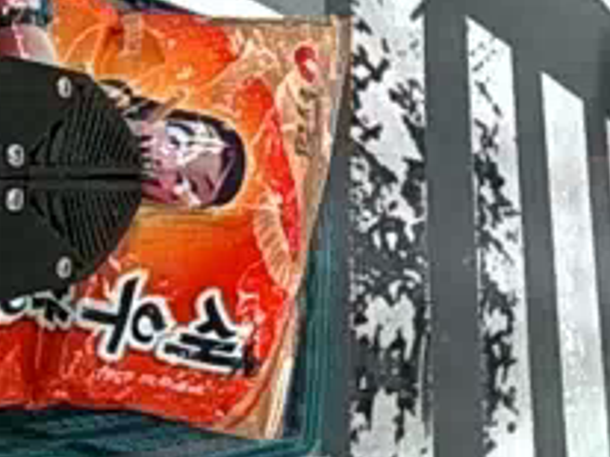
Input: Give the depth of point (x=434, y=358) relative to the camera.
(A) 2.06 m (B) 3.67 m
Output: (A)
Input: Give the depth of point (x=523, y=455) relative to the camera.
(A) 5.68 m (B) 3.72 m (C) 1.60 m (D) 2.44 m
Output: (D)
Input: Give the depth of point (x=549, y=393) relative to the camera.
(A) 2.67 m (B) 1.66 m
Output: (A)
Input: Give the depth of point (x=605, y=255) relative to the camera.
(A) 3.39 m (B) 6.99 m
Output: (A)
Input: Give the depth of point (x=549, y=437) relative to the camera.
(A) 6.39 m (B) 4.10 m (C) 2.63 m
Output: (C)
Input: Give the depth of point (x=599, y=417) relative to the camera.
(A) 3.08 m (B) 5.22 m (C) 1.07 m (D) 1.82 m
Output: (A)
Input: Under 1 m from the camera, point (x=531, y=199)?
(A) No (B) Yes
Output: (A)
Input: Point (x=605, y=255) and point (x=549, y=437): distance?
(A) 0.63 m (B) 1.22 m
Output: (B)
